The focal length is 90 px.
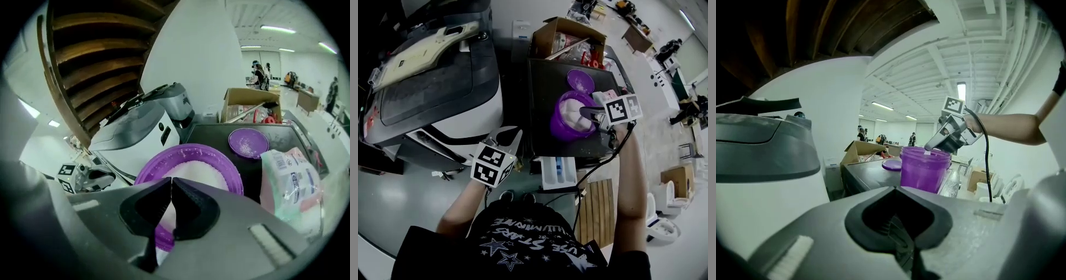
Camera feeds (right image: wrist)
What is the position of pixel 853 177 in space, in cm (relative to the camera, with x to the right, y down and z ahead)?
(-17.4, 17.2, 36.6)

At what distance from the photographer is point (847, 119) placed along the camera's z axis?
1360 mm

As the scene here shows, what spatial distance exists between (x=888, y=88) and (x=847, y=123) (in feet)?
6.662

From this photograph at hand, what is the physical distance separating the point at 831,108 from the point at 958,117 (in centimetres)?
144.7

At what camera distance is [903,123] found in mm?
4887

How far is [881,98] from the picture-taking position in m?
3.571

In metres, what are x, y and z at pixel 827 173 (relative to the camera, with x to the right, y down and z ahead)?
(-0.676, 0.344, 0.777)

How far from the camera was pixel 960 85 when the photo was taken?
139.3 centimetres

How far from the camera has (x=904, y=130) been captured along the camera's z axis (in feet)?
15.746

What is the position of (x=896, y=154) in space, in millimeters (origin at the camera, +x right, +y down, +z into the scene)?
(282, 788, 4693)

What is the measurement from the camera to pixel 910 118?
15.373 ft

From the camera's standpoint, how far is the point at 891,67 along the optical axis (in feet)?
5.807

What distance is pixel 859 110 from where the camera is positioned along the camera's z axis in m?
1.513

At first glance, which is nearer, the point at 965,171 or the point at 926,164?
the point at 926,164

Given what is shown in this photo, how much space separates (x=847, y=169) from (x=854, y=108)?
128.0 cm

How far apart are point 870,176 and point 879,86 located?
9.416 ft

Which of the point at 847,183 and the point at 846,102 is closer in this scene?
the point at 847,183

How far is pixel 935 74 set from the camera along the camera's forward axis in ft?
5.625

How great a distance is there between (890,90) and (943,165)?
10.313 ft

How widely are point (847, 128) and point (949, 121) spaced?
1464 mm

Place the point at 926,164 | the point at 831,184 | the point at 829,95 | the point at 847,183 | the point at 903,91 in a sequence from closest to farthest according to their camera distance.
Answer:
the point at 926,164
the point at 847,183
the point at 831,184
the point at 829,95
the point at 903,91

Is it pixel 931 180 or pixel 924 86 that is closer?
pixel 931 180

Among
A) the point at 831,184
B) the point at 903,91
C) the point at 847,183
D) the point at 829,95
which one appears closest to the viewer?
the point at 847,183
